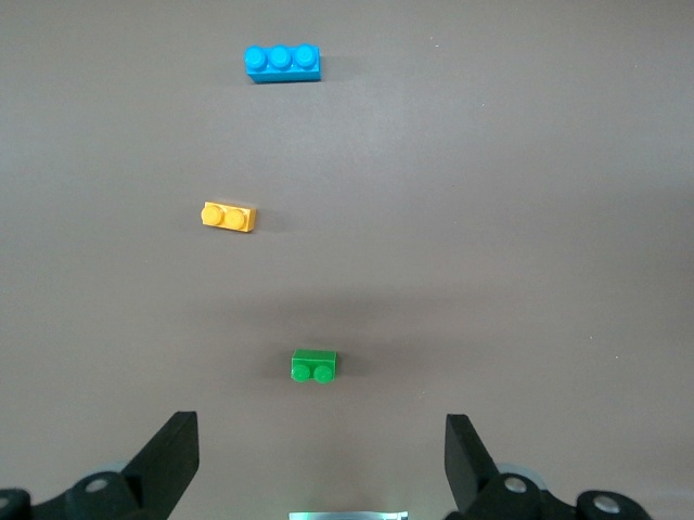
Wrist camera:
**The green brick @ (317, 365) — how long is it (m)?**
approximately 0.06 meters

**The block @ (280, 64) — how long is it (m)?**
approximately 0.09 meters

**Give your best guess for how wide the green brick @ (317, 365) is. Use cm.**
approximately 4 centimeters

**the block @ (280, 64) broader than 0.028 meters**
yes

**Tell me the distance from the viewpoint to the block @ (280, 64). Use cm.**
approximately 53 centimeters

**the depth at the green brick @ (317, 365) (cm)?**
approximately 60 centimeters

